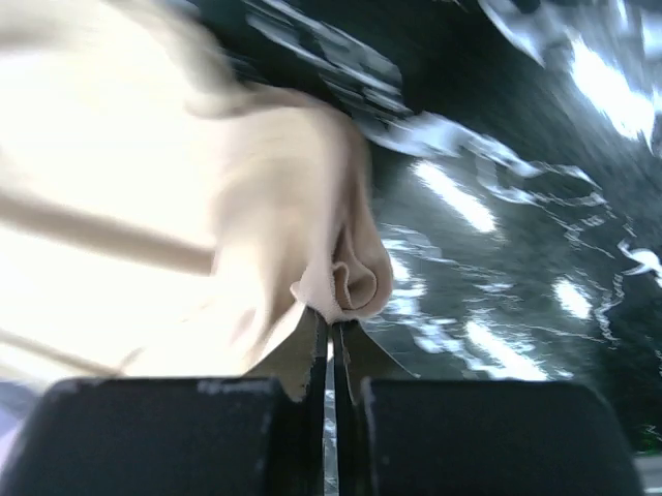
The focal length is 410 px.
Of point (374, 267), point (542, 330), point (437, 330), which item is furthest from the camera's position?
point (437, 330)

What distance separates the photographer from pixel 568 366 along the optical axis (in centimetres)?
21.4

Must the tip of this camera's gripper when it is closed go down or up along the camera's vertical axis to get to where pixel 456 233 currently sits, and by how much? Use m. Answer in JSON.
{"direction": "up", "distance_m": 0.028}

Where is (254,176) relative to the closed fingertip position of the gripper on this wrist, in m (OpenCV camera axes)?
(-0.034, -0.054, 0.034)

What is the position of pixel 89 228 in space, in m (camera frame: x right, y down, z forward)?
(-0.152, -0.015, 0.248)

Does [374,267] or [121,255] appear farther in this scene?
[121,255]

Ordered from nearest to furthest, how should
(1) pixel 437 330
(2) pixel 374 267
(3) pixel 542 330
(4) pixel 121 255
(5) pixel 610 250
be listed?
(2) pixel 374 267 < (5) pixel 610 250 < (3) pixel 542 330 < (1) pixel 437 330 < (4) pixel 121 255

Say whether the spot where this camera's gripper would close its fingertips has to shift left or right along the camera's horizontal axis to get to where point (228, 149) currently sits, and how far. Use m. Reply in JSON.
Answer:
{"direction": "left", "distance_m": 0.046}

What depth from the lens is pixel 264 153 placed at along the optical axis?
0.572 feet

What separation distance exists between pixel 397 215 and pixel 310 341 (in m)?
0.100

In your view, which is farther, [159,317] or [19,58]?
[159,317]

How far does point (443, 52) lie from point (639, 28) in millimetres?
55

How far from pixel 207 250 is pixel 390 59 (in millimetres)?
141

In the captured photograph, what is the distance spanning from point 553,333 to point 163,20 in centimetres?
22.5

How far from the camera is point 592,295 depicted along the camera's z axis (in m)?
0.180

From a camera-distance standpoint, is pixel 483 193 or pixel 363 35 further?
pixel 483 193

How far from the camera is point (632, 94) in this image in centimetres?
12.6

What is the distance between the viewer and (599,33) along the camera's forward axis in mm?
119

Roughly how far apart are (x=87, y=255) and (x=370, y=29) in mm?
232

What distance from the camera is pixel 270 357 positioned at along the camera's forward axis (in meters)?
0.090

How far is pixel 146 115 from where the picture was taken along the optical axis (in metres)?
0.183

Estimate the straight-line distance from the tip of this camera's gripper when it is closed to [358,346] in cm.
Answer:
5.3

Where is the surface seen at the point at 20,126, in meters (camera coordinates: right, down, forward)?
(-0.164, -0.066, 0.208)

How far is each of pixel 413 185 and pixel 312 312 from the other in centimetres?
7.8

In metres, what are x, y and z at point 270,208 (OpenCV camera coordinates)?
(-0.030, -0.021, 0.189)

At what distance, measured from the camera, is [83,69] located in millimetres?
176

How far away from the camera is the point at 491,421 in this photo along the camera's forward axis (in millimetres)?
32
